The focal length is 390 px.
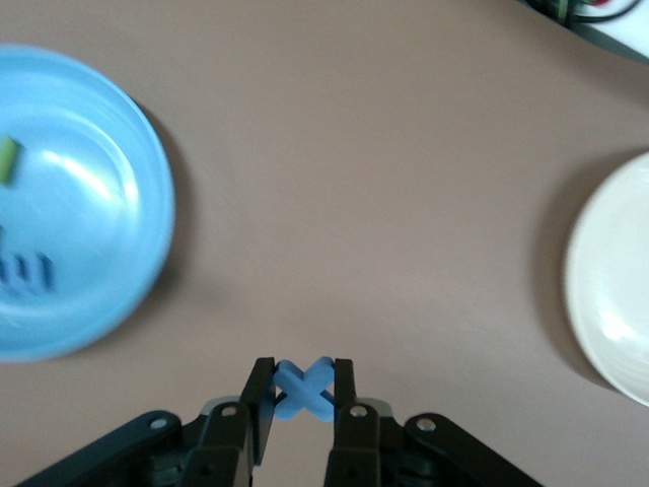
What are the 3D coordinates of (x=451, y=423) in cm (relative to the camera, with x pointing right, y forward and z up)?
(3.6, 11.2, -5.0)

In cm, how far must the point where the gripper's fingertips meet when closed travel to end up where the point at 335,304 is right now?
13.0

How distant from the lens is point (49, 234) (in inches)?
10.67

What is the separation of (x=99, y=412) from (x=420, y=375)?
23.3 centimetres

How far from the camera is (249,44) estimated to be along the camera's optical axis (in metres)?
0.290

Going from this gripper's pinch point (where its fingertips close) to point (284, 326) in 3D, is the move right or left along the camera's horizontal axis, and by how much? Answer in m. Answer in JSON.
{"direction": "left", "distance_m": 0.021}

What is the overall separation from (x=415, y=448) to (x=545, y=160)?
0.278 metres

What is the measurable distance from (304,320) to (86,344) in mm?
155

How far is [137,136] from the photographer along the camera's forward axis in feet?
0.871

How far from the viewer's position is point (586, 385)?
1.007 feet

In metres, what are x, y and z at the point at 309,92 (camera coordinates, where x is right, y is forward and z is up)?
(-0.013, 0.293, 0.116)

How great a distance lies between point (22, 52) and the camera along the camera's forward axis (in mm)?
252

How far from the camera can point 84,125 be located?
27.2 cm

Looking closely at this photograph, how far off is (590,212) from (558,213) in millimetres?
22

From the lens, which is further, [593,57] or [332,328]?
[593,57]

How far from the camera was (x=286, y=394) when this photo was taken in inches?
5.97

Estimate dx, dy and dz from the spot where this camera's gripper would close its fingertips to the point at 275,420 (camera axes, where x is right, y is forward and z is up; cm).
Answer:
(-2.8, 12.2, -6.4)

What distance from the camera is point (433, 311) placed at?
298 mm

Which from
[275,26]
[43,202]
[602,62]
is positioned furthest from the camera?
[602,62]

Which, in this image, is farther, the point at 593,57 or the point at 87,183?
the point at 593,57

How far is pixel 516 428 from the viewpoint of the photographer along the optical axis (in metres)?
0.302

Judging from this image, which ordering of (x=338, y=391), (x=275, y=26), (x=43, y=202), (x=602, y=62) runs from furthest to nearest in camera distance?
1. (x=602, y=62)
2. (x=275, y=26)
3. (x=43, y=202)
4. (x=338, y=391)

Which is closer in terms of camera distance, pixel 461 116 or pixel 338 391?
pixel 338 391

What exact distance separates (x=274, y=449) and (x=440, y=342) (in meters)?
0.147

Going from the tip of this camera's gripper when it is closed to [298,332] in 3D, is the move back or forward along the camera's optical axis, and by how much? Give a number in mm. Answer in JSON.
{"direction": "forward", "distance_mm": 125}

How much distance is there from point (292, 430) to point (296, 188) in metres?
0.178

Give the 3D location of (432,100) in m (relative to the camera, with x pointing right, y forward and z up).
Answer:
(0.080, 0.301, 0.113)
